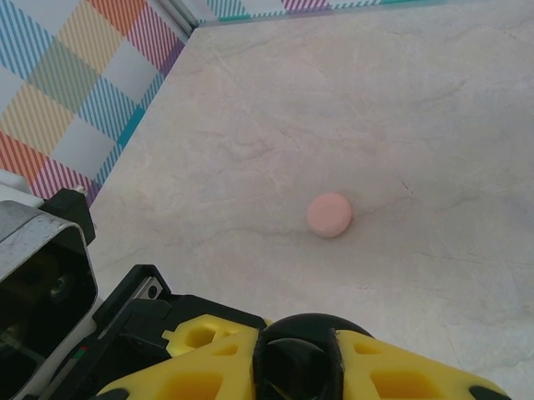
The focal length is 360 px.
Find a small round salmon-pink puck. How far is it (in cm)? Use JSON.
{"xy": [329, 215], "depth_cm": 38.3}
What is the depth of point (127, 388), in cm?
6.3
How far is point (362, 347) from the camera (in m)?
0.079
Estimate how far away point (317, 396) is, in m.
0.093
